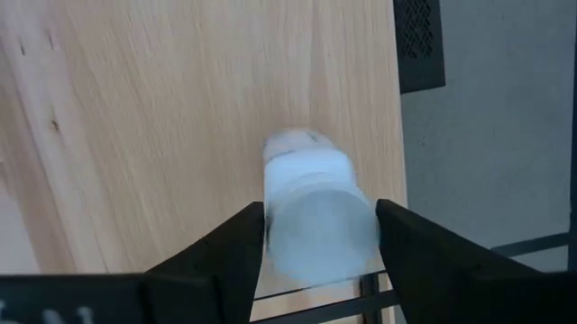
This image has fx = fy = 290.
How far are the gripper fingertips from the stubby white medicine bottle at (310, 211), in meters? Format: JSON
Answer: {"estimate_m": 0.020}
